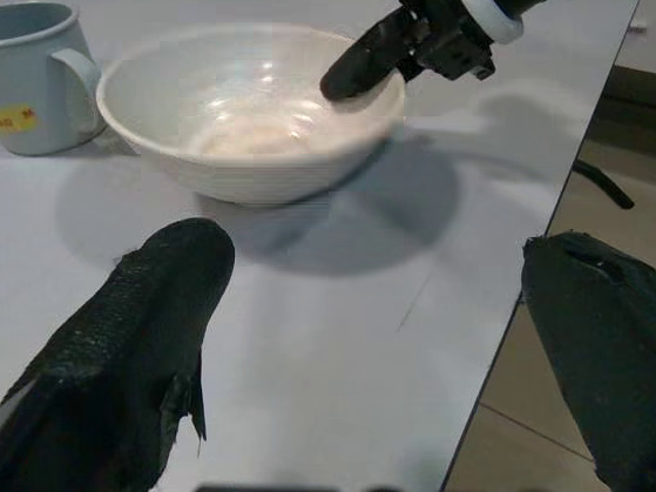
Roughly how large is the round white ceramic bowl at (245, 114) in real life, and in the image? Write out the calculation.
Real size ~ 15.0 cm
Edges: (102, 114), (401, 114)
Size in the image = 401 - 102 = 299 px
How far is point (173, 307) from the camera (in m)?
0.071
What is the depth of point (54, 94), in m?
0.299
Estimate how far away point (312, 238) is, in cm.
25.8
